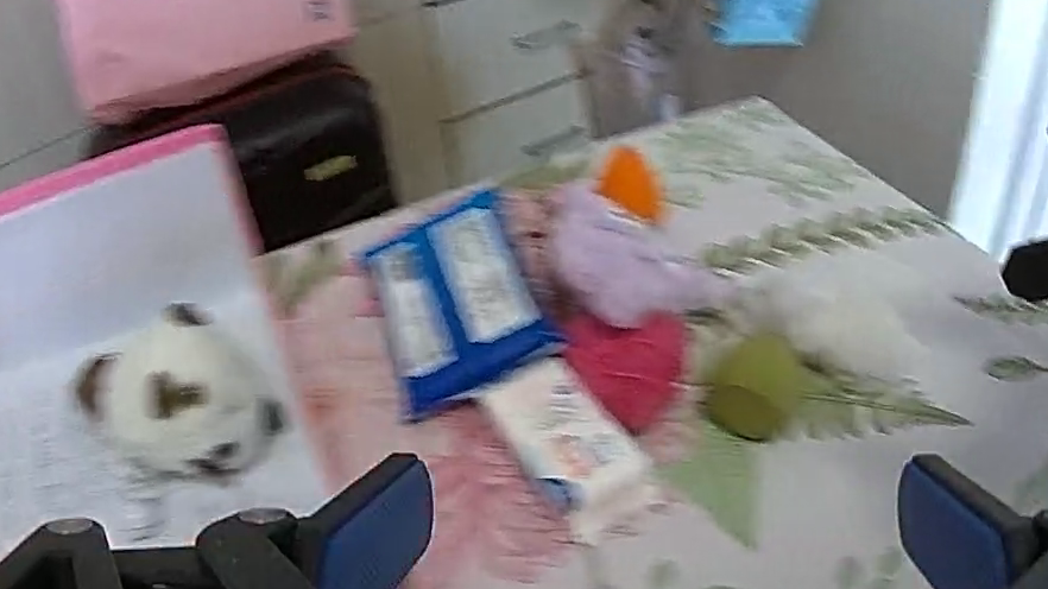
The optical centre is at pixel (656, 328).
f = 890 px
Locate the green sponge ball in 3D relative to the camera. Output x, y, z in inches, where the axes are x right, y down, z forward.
(1.7, 2.2, 14.9)
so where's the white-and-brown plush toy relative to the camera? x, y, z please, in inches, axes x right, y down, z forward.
(-7.7, 2.2, 12.8)
